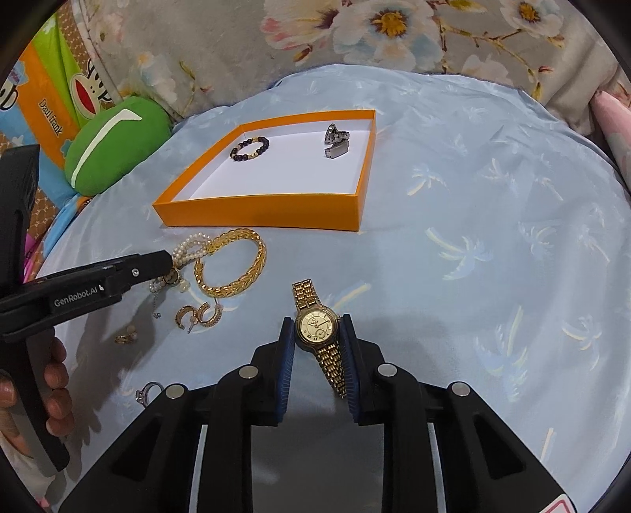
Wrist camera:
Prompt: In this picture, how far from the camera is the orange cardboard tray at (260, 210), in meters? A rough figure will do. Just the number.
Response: 0.18

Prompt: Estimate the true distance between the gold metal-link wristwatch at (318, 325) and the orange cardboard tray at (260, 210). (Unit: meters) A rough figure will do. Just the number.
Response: 0.10

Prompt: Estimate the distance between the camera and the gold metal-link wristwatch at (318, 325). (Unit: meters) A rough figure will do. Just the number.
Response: 0.12

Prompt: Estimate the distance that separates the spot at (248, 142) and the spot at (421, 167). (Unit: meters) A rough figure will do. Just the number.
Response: 0.25

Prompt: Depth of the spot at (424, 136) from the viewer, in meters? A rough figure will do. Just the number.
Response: 0.26

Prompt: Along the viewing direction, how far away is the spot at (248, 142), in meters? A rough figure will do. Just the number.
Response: 0.33

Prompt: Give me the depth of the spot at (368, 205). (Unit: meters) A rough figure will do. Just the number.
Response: 0.19

